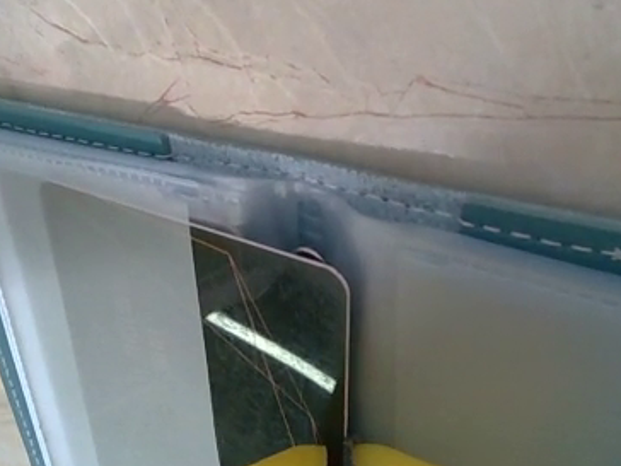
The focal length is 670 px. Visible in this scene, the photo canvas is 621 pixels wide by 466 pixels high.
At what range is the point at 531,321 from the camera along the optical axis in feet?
0.23

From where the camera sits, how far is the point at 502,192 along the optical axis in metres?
0.07

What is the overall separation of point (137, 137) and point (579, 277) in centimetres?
6.2

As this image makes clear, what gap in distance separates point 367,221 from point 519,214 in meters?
0.02

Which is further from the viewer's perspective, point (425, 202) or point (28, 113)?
point (28, 113)

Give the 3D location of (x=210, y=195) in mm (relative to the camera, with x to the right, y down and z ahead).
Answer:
(-13, -5, 86)

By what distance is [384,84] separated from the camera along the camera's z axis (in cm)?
7.6

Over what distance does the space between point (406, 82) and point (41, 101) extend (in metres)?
0.07

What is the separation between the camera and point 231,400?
10.1 cm

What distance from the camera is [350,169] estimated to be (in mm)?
82

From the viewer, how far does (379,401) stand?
3.51 inches

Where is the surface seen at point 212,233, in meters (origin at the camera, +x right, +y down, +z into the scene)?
(-0.013, 0.000, 0.088)

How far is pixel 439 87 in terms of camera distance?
7.3 cm

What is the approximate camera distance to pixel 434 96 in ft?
0.24

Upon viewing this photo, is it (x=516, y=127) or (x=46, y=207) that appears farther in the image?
(x=46, y=207)

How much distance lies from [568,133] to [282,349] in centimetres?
4.5

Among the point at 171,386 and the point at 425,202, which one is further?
the point at 171,386

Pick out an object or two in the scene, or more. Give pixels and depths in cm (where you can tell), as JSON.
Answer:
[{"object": "dark credit card", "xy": [278, 345], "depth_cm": 9.0}, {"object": "clear pocket", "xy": [116, 326]}]
